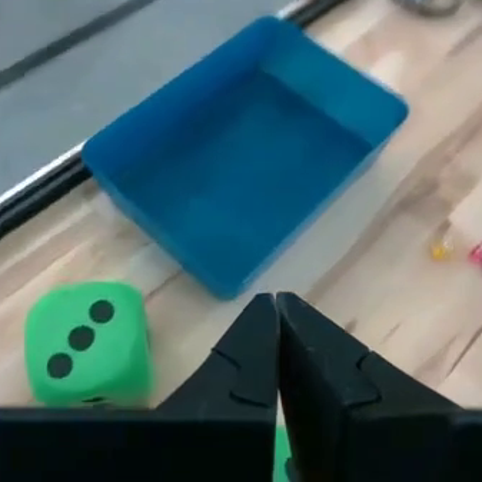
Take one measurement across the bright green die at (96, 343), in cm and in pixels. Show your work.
True size ≈ 8.2 cm
Endpoints: (25, 343), (148, 343)
Size in pixels = 148 - 25 = 123 px
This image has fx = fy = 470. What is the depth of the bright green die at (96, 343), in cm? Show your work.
Distance = focal length · true size / size in pixels = 470 · 8.2 / 123 = 31.3 cm
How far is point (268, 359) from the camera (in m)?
0.072
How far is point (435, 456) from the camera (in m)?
0.038
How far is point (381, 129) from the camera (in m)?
0.462
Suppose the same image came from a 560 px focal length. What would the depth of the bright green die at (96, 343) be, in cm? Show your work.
Distance = focal length · true size / size in pixels = 560 · 8.2 / 123 = 37.3 cm
